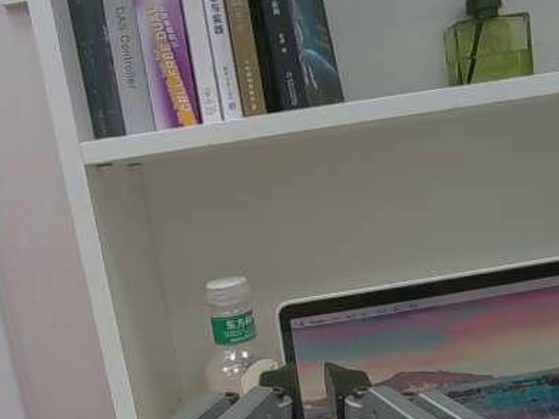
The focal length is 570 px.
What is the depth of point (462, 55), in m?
0.666
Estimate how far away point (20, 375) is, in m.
0.738
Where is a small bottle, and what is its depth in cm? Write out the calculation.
Pixel: (489, 45)
Endpoints: (445, 42), (530, 31)
Size in the image = sqrt((530 - 445)**2 + (42 - 31)**2) = 86 px
True size ~ 9.8 cm
Depth = focal length * true size / size in the image = 570 * 9.8 / 86 = 65.0 cm
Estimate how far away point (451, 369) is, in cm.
40.9
